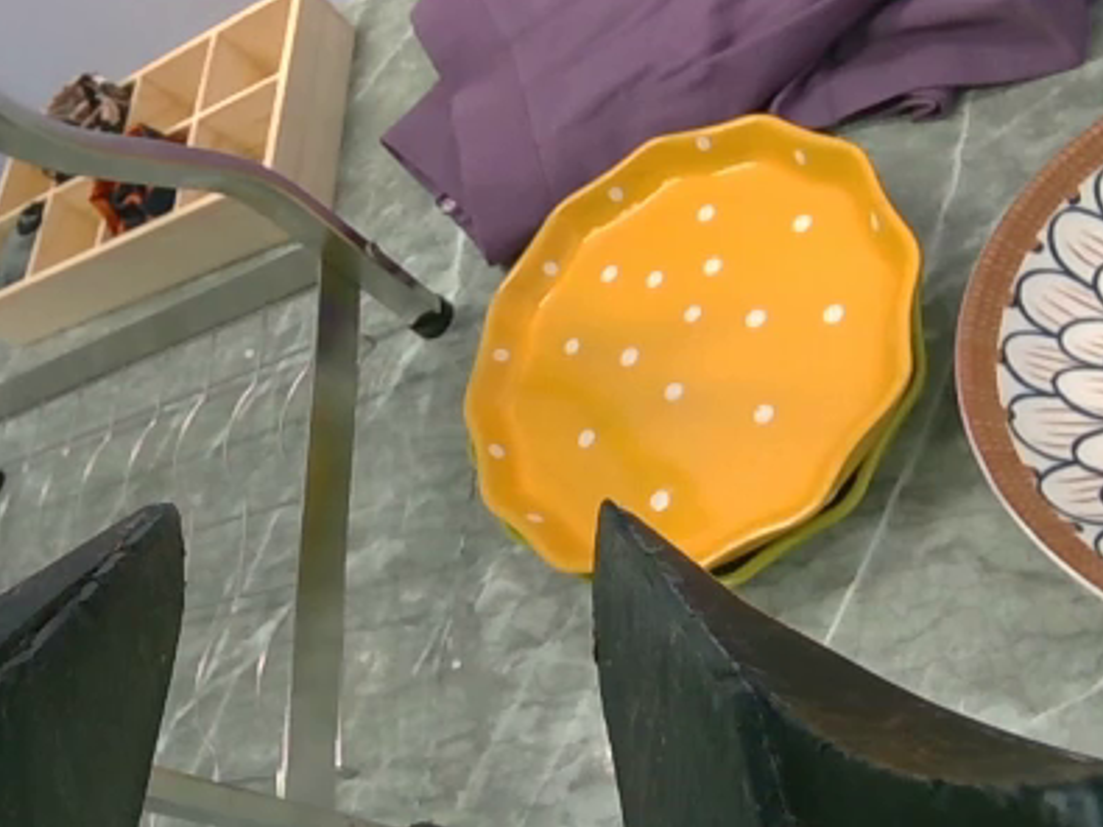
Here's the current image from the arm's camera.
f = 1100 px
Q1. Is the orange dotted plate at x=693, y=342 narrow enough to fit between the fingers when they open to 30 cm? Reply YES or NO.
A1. YES

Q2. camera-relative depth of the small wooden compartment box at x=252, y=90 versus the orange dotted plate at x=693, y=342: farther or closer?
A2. farther

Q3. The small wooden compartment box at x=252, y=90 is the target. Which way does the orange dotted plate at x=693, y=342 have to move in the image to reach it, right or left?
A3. left

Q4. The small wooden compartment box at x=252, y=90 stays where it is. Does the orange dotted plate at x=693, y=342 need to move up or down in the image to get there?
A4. up

